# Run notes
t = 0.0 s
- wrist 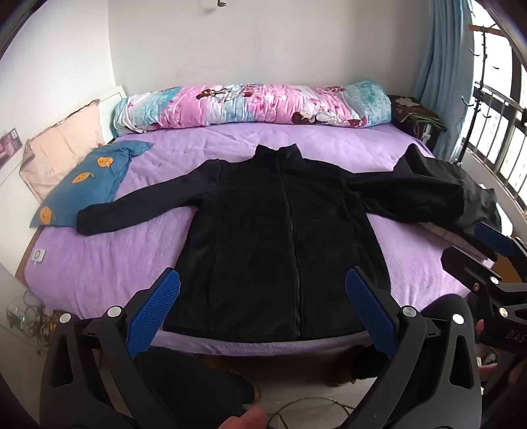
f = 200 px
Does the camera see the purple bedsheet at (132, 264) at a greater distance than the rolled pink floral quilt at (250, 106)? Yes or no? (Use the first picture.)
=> No.
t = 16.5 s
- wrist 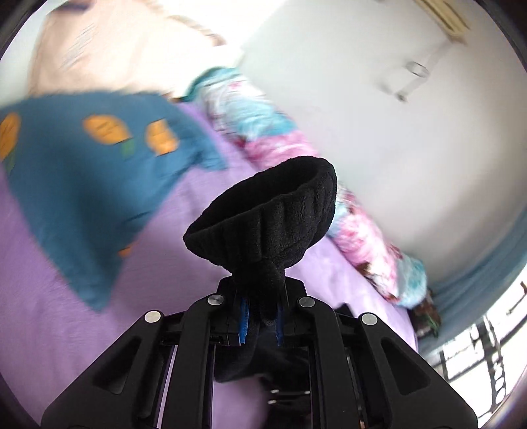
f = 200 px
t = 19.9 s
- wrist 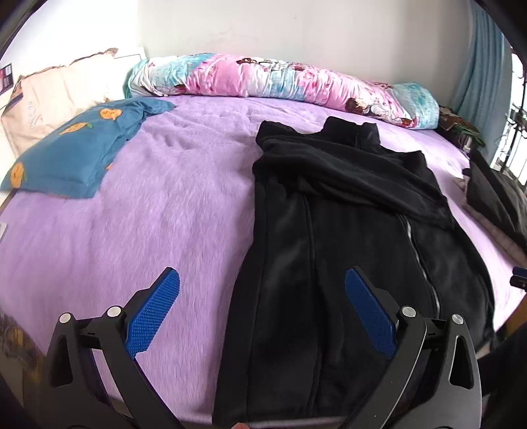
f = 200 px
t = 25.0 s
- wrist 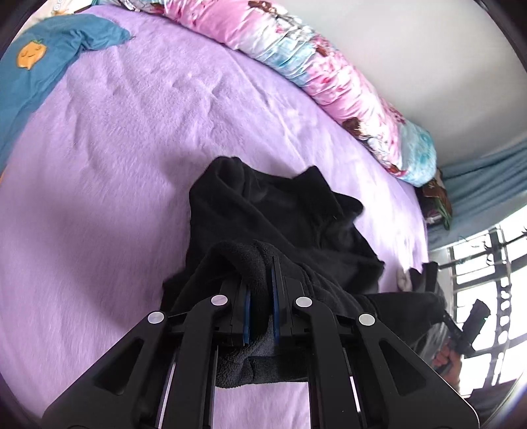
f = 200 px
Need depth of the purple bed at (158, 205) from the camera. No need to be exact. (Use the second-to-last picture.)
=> Close to 306 mm.
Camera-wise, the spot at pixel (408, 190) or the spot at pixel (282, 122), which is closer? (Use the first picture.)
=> The spot at pixel (408, 190) is nearer.
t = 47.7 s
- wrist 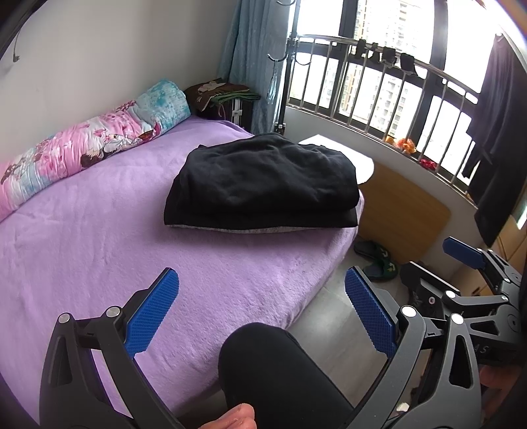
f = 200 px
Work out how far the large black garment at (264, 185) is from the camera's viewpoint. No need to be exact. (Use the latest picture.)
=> The depth is 523 mm.
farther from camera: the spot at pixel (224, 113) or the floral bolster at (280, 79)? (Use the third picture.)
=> The floral bolster at (280, 79) is the more distant one.
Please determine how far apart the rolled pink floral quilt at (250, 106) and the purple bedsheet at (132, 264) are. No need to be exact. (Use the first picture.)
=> The distance is about 1013 mm.
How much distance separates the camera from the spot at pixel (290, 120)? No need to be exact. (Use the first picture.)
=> Maybe 1116 mm.
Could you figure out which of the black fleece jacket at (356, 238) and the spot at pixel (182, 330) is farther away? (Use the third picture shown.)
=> Looks like the black fleece jacket at (356, 238).
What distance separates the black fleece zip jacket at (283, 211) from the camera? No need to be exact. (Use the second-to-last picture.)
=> About 398 mm from the camera.
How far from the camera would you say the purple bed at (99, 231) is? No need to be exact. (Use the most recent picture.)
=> Looks like 507 mm.
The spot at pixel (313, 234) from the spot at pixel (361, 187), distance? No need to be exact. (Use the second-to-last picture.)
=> Somewhere around 376 mm.
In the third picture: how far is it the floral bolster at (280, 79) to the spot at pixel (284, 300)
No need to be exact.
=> Around 962 mm, point to point.
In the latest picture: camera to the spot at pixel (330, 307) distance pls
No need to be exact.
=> Maybe 869 mm.
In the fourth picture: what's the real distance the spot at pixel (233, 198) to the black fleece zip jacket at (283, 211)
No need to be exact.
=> About 133 mm.
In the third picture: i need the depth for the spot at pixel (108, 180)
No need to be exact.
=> Looks like 345 mm.
